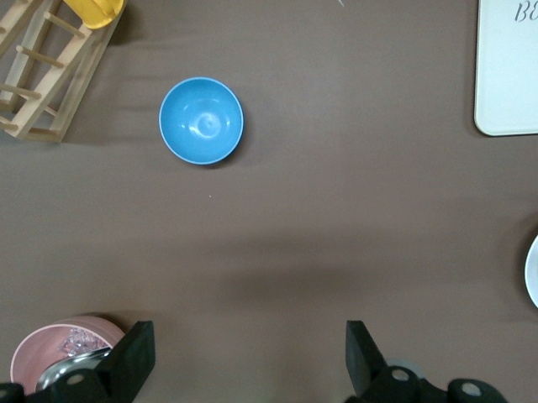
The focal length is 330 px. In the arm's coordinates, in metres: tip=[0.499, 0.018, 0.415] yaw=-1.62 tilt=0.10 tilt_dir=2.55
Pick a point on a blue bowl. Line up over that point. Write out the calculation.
Blue bowl: pixel (200, 117)
Going straight down, the gripper lands at: (278, 198)
Offset right in the image ≈ -0.129 m
Offset up in the image ≈ 0.142 m
Image right, in the arm's axes = (cos(yaw), sin(yaw)) = (cos(-1.62), sin(-1.62)) = (-0.049, -0.999)
Image up, in the arm's axes = (-sin(yaw), cos(yaw)) = (0.999, -0.049)
Move = offset right · image right + offset up · image up = -0.129 · (-0.049, -0.999) + 0.142 · (0.999, -0.049) = (0.148, 0.122) m
Target = tip + move = (0.499, 0.018) + (0.148, 0.122) = (0.647, 0.140) m
Distance to move = √(0.148² + 0.122²) = 0.192 m
Lined up before moving (within 0.02 m)? 0.192 ≥ 0.02, so no
